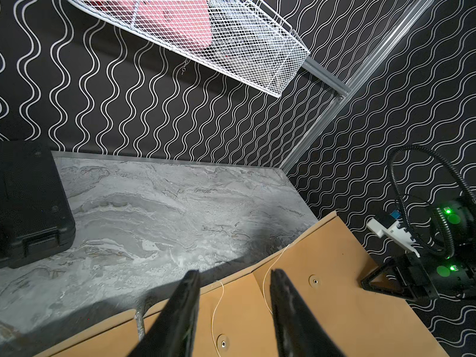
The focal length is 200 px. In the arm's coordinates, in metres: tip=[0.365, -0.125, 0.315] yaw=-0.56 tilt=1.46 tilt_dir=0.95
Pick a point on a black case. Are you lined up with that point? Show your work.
Black case: at (14, 218)
Where the gripper would land if lowered straight down: below the image
Gap right in the image ~ -0.201 m
Gap up in the image ~ 0.129 m
Image right, in the arm's axes = (cos(yaw), sin(yaw)) = (cos(-0.56), sin(-0.56)) = (0.847, -0.531)
Image up, in the arm's axes = (-sin(yaw), cos(yaw)) = (0.531, 0.847)
Move = gap right * image right + gap up * image up = -0.201 * (0.847, -0.531) + 0.129 * (0.531, 0.847) = (-0.102, 0.216) m
New position = tip + move = (0.365, -0.125) + (-0.102, 0.216) = (0.263, 0.091) m
Length of the move = sqrt((-0.102)**2 + 0.216**2) = 0.239 m
Lined up (within 0.02 m)? 0.239 >= 0.02, so no
